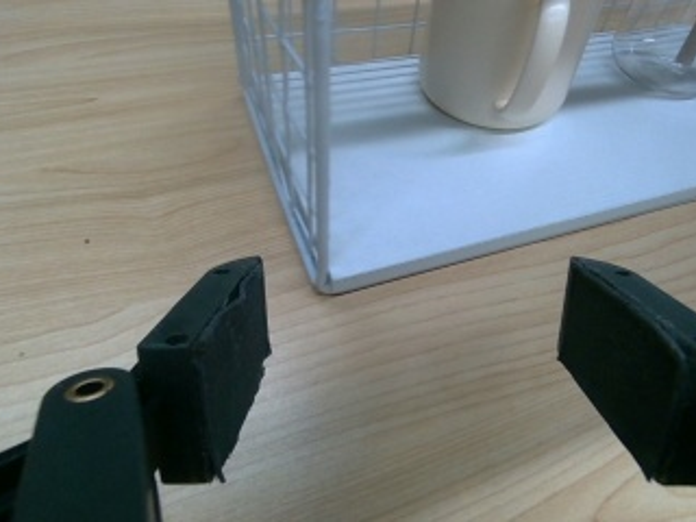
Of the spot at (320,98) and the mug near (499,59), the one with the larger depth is the mug near (499,59).
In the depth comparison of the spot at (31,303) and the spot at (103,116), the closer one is the spot at (31,303).
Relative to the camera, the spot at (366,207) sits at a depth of 21 cm.
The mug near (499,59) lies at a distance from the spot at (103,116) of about 21 cm.
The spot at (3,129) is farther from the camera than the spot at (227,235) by 4 cm.
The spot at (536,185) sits 23 cm from the camera.
